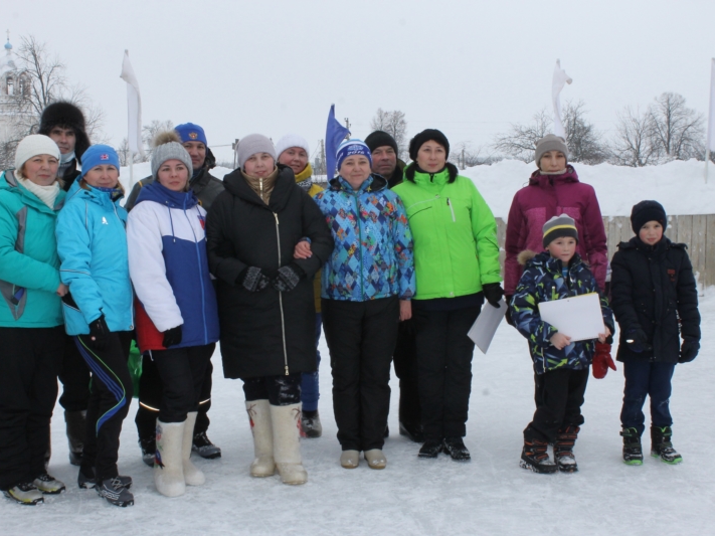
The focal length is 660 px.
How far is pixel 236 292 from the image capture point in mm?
3572

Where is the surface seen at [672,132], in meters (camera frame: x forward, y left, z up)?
(37.22, -17.64, 7.61)

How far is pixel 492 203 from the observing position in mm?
13267

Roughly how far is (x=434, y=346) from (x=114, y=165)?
2.09 m

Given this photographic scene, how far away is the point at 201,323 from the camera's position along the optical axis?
11.4 ft

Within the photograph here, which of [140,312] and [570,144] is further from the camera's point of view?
[570,144]

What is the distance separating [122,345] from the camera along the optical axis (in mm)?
3388

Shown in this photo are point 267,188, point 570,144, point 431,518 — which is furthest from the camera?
point 570,144

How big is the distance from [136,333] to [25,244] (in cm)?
72

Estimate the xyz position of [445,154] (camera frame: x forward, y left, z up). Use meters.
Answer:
(4.08, -0.55, 0.70)

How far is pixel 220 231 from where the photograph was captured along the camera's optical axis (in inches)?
141

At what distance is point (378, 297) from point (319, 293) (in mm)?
590

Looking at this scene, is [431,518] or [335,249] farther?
[335,249]

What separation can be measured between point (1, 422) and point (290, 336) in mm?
1492

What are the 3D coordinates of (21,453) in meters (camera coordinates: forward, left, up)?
(3.29, 1.70, -0.94)

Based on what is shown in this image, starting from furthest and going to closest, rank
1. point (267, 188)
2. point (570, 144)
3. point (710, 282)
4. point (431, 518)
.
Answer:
point (570, 144)
point (710, 282)
point (267, 188)
point (431, 518)

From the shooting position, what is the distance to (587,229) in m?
4.04

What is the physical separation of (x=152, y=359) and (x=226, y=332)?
1.37ft

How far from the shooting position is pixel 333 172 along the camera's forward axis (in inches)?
201

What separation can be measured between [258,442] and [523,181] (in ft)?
37.2

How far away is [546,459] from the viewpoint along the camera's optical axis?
3.73 m

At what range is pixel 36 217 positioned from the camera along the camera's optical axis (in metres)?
3.27
